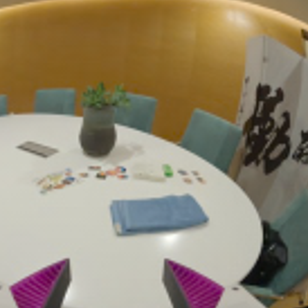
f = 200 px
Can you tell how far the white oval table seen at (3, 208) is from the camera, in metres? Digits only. 0.6
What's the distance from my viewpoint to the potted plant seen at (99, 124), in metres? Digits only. 1.0
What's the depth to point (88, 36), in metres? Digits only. 2.8
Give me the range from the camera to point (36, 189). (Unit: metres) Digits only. 0.7
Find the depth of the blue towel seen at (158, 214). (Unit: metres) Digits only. 0.7
